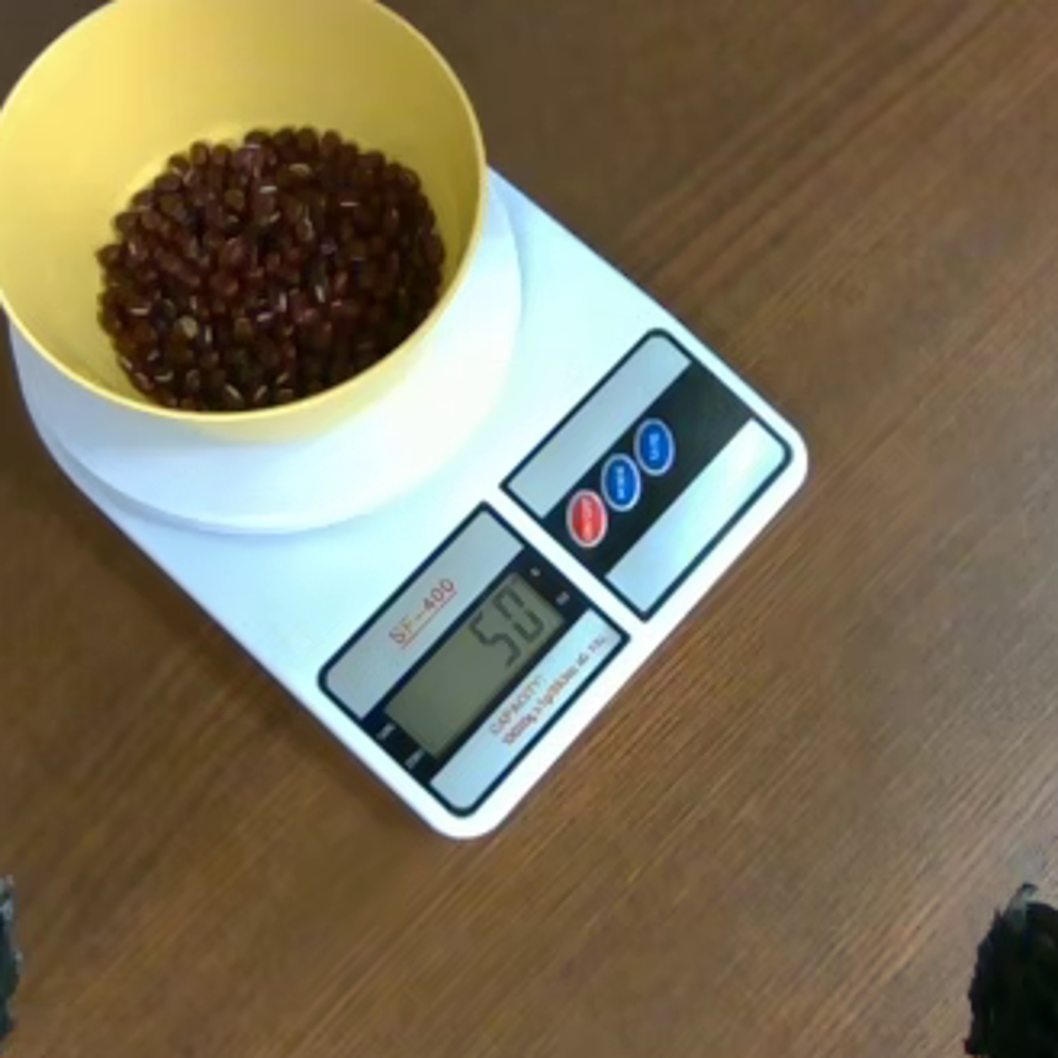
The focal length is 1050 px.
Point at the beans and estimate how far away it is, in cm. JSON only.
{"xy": [268, 265], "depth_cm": 27.4}
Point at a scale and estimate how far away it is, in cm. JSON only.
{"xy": [686, 512], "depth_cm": 29.7}
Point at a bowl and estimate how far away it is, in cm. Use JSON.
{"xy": [59, 130], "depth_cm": 26.1}
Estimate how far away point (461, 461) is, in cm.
29.3
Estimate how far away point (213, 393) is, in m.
0.271
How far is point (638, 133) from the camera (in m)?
0.345
